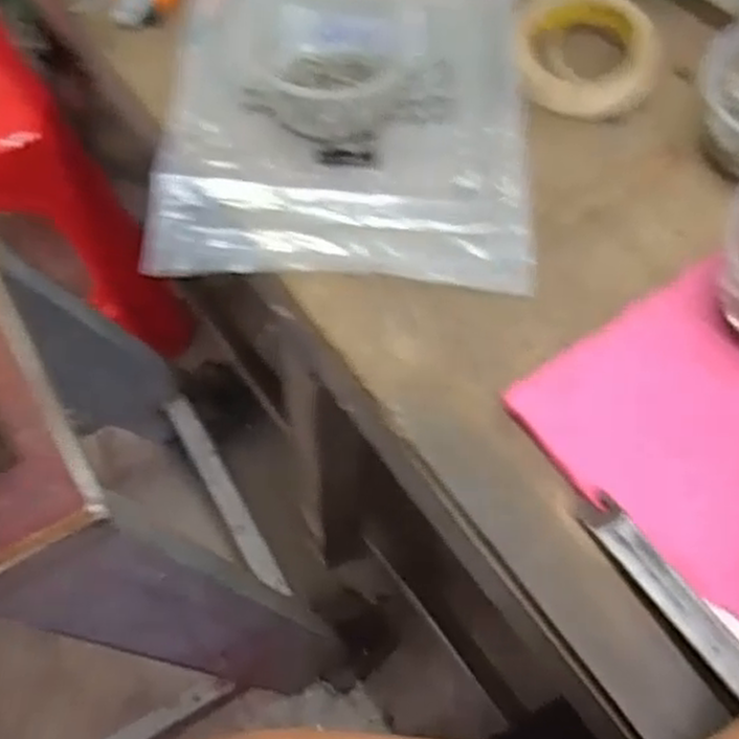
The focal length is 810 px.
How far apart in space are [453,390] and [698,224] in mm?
208

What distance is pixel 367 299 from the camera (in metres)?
0.505

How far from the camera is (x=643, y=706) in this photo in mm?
405

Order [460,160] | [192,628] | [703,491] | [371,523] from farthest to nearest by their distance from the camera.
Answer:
[371,523]
[192,628]
[460,160]
[703,491]

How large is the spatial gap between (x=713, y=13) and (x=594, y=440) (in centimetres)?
37.1

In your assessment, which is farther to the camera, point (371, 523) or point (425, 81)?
point (371, 523)

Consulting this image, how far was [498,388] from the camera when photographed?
0.475 metres

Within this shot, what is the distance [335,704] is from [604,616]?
718mm

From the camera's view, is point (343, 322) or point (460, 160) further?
point (460, 160)

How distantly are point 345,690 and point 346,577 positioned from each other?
0.145 meters

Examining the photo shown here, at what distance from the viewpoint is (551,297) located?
0.504 metres

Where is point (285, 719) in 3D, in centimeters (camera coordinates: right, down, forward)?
(-10.6, 44.4, 102.7)

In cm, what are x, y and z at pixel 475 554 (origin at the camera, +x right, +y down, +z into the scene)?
(6.1, 10.5, 45.9)

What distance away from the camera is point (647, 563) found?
0.420 meters

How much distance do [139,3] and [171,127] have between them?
0.112 metres

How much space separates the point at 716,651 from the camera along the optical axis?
39.7cm

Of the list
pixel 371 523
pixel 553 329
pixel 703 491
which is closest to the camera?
pixel 703 491

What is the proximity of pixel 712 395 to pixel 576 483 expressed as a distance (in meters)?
0.100

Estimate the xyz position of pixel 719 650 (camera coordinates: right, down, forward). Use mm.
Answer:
(175, 140, 397)

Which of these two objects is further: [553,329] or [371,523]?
[371,523]

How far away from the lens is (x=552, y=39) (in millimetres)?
603

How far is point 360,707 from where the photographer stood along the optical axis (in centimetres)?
105.2

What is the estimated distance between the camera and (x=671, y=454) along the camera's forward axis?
0.455 m
